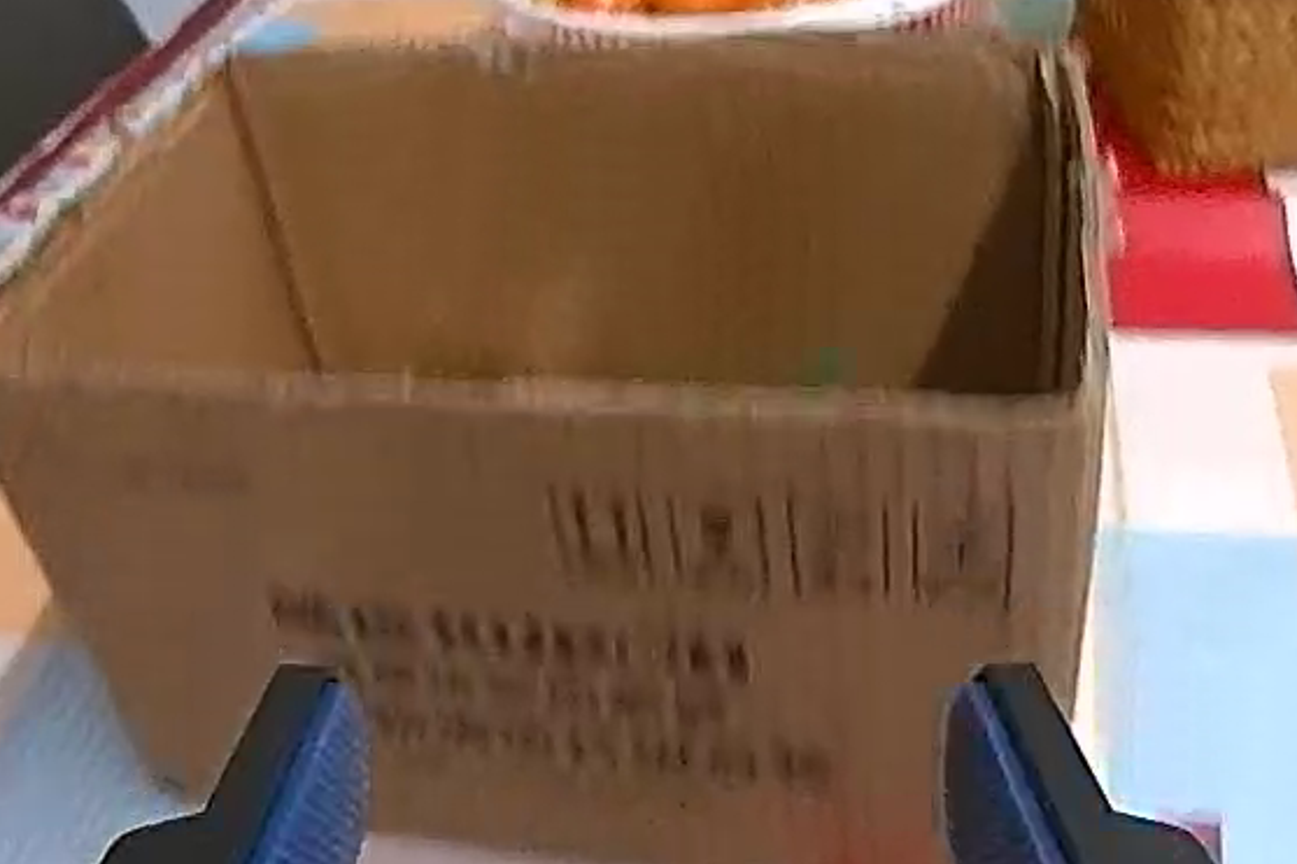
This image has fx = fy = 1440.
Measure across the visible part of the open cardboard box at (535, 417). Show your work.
True span ≈ 20.5 cm
Endpoints: (526, 37), (546, 854)
Span in pixels = √((546 - 526)² + (854 - 37)²) = 817 px
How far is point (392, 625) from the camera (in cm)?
28.7
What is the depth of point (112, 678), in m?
0.33
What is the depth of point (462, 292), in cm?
41.8
